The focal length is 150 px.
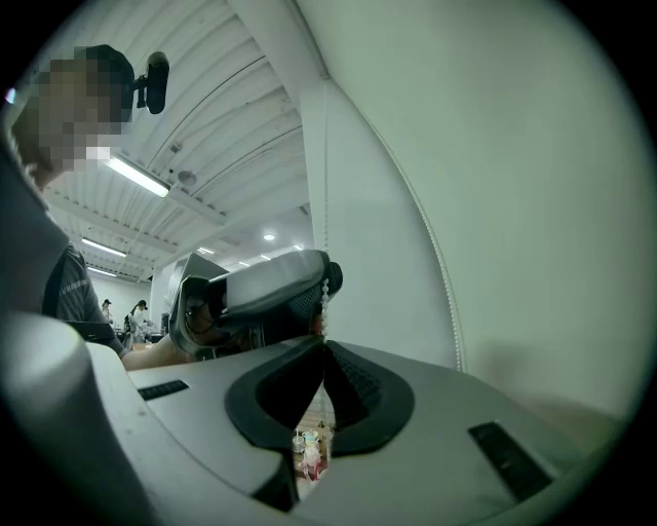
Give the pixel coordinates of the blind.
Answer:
(513, 204)

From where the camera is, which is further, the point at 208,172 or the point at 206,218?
the point at 206,218

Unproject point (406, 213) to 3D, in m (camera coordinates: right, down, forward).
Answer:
(0.150, -0.091, 0.264)

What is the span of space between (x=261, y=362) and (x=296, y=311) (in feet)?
0.158

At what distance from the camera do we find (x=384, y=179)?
0.297 metres

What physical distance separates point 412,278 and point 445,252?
0.228 ft

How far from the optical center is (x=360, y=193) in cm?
30.9

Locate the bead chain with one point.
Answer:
(324, 292)

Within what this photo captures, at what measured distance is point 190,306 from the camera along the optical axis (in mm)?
118

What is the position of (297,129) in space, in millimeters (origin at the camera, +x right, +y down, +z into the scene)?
(-263, -1212, 1161)

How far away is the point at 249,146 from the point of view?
121.9cm

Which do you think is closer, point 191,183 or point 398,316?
point 398,316

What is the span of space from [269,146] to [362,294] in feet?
5.533

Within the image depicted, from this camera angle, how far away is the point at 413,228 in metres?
0.252

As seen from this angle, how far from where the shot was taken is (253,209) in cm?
197.9

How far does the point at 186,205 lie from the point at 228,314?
95.90 inches

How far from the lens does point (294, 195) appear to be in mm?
1840

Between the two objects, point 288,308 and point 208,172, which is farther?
point 208,172

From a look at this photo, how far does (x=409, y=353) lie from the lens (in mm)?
208
